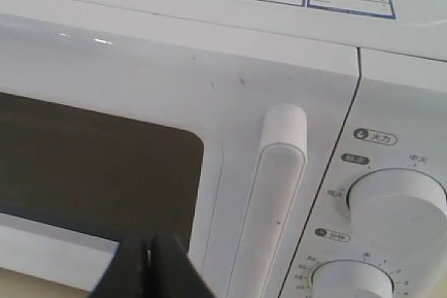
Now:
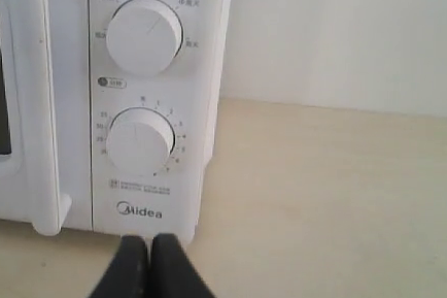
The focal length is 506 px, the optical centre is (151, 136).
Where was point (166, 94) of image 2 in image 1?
[399, 256]
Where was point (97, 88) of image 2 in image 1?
[311, 236]
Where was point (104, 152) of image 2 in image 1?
[300, 287]
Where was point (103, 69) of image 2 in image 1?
[326, 222]
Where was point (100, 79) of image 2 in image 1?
[318, 230]
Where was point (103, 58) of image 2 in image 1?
[330, 213]
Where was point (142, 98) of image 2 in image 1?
[366, 254]
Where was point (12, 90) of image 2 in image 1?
[206, 220]
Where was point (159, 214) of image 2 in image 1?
out of view
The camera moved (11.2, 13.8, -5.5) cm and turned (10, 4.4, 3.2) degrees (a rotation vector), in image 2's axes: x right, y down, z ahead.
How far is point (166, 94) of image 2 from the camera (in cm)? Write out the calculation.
Same point in image 1: (399, 256)
Lens distortion: small
Without the rotation = (399, 256) rotated by (-10, -4.4, -3.2) degrees = (373, 334)
Shift in y = 334 − 94 = 240 px
Pixels from centre = 334 − 136 = 198 px
Depth = (focal length × move down − pixels from centre × move ahead) / shift = (506 × 13.8 − 198 × (-5.5)) / 240 = (6982.8 − (-1089)) / 240 = 8071.8 / 240 = 33.6 cm
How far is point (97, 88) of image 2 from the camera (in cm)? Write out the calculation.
Same point in image 1: (311, 236)
Lens distortion: small
Without the rotation = (311, 236) rotated by (-10, -4.4, -3.2) degrees = (284, 320)
Shift in y = 320 − 88 = 232 px
Pixels from centre = 320 − 136 = 184 px
Depth = (focal length × move down − pixels from centre × move ahead) / shift = (506 × 13.8 − 184 × (-5.5)) / 232 = (6982.8 − (-1012)) / 232 = 7994.8 / 232 = 34.5 cm
